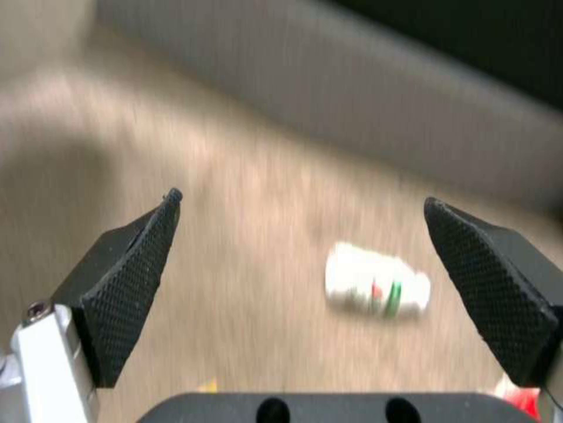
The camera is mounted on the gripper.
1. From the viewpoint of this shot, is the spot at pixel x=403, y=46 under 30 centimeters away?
No.
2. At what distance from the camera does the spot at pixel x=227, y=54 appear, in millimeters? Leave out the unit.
479
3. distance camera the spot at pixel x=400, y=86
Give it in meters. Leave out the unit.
0.485
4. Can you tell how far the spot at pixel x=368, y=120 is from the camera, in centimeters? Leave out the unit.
52.4
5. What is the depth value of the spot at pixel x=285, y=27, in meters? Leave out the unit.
0.437
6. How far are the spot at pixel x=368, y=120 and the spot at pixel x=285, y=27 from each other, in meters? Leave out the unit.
0.194
